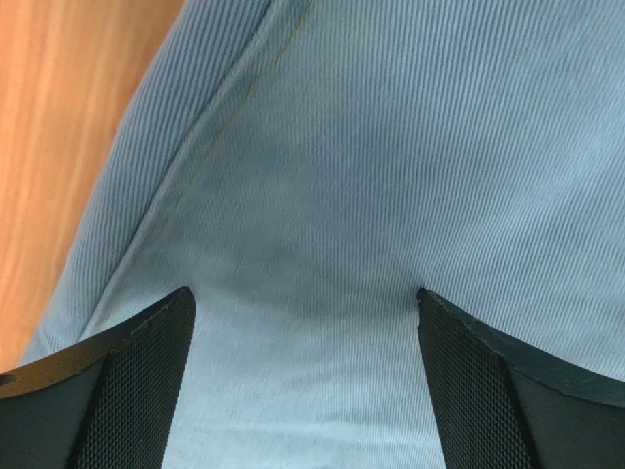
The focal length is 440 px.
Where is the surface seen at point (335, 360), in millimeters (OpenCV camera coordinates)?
(9, 49, 171)

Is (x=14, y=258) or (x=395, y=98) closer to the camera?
(x=395, y=98)

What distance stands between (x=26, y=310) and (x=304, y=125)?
0.502ft

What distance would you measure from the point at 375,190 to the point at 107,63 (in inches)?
3.43

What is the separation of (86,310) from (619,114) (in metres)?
0.185

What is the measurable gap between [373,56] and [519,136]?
46 millimetres

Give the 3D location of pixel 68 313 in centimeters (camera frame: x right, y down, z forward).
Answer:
(-9.6, 3.1, 17.1)

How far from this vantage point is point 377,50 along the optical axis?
114 millimetres

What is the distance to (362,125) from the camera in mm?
125

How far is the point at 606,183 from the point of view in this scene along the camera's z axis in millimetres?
128

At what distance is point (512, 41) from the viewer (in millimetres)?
110

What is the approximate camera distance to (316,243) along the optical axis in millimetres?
145

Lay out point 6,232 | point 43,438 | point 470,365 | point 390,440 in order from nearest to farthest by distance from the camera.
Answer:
point 43,438
point 470,365
point 6,232
point 390,440

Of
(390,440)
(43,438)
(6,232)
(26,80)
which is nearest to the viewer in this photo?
(43,438)

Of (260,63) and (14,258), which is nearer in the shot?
(260,63)

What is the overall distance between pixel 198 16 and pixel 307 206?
0.061 metres

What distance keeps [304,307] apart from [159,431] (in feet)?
0.207

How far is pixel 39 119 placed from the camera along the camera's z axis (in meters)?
0.140

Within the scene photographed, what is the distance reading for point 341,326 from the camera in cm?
16.2

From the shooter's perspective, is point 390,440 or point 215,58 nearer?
point 215,58

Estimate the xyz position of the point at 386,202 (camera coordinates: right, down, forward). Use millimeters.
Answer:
(23, -10, 137)

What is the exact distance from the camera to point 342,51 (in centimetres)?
11.5

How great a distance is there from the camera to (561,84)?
114mm
